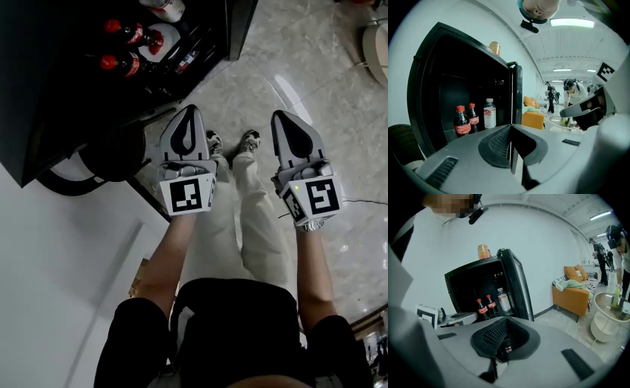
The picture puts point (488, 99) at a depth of 31.1 centimeters.
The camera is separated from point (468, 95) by 38.4 centimeters.
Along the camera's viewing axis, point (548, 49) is 172.1 centimeters out.
